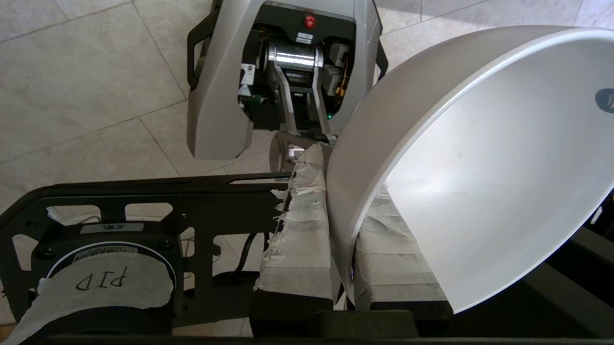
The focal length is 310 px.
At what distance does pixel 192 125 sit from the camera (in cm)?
92.0

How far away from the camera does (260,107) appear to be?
3.466 ft

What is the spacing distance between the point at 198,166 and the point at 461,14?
118.0 cm

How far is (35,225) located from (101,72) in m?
0.949

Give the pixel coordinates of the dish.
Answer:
(479, 168)

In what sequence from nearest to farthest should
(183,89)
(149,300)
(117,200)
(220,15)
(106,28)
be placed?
(149,300) < (117,200) < (220,15) < (106,28) < (183,89)

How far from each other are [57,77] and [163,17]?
0.382 m

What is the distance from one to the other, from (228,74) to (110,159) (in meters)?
0.663

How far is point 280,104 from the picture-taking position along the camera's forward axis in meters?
0.869

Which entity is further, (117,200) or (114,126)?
(114,126)

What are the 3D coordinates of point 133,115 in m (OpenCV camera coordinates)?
(-0.611, -0.214, 1.089)

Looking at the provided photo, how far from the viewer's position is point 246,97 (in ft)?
3.098

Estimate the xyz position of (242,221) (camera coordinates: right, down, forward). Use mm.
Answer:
(-59, 40, 279)

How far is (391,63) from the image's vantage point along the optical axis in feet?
3.978

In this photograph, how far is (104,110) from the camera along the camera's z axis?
1.051 m

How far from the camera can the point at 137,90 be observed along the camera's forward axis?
1.038 metres

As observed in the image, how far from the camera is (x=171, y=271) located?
255 millimetres

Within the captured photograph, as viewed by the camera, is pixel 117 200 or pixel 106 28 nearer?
pixel 117 200
